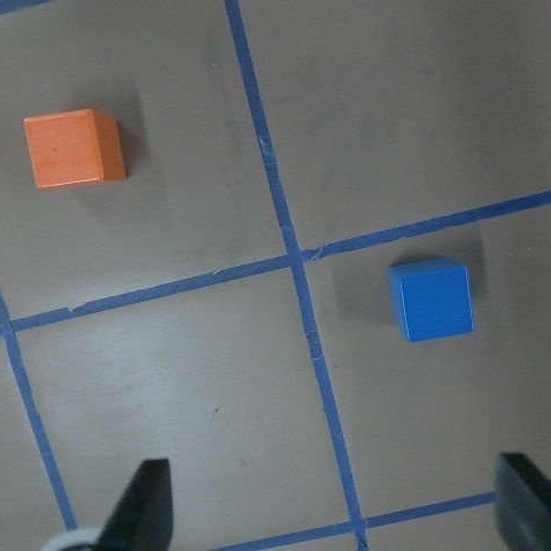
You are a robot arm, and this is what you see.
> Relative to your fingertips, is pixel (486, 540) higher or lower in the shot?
lower
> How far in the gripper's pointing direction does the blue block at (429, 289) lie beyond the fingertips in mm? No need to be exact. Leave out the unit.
220
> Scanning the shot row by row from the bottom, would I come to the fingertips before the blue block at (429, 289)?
yes
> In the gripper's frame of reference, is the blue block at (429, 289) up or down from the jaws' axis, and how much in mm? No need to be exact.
up 28
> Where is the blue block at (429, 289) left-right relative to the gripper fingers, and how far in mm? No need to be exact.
right 86
